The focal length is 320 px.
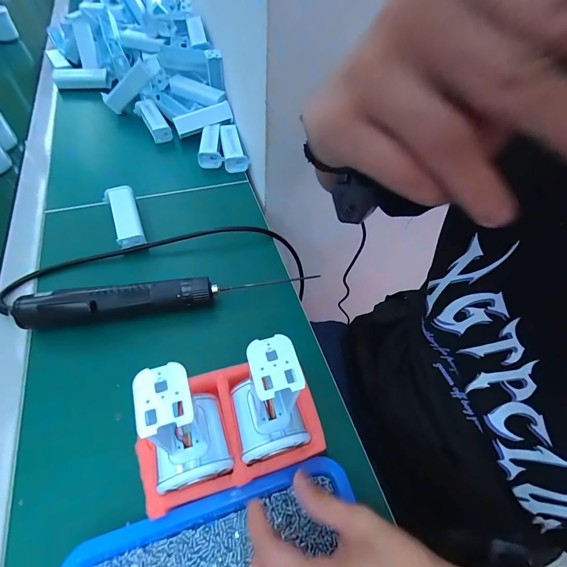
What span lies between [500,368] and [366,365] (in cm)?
16.4

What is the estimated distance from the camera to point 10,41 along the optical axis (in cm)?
85.7

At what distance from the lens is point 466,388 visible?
0.30 m

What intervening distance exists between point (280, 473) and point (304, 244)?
1.210 feet

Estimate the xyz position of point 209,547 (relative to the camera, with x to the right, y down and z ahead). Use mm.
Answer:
(-57, 205, 246)

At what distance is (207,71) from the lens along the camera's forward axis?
1.993 feet

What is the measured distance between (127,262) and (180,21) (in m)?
0.58

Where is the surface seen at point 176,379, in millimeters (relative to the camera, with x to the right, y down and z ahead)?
(-55, 49, 162)

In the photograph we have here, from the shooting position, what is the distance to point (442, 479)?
1.028 feet

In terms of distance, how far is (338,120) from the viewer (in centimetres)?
11.7

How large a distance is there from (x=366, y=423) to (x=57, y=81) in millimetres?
874

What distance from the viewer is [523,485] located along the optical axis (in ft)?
0.85

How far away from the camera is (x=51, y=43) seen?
780 millimetres

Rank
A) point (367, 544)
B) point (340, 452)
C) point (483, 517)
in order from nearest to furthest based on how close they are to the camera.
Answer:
point (367, 544) < point (483, 517) < point (340, 452)

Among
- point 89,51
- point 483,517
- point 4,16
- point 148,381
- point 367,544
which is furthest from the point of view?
point 4,16

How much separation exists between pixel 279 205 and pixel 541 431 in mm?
389

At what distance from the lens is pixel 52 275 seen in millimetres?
390

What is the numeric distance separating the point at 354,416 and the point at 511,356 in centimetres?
18.0

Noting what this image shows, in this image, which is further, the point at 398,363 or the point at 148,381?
the point at 398,363

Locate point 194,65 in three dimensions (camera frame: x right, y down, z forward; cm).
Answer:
(-17.2, -42.0, 61.0)

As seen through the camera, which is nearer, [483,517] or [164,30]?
[483,517]

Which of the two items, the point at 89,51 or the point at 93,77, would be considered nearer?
the point at 93,77

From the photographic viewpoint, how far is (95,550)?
8.86 inches
